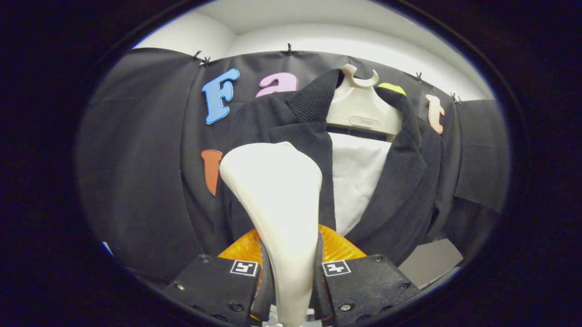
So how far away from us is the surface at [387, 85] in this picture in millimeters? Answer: 502 mm.
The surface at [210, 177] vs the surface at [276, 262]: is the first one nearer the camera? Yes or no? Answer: No.
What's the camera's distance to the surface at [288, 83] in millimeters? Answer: 598 mm.
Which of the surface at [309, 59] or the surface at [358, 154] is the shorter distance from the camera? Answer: The surface at [358, 154].
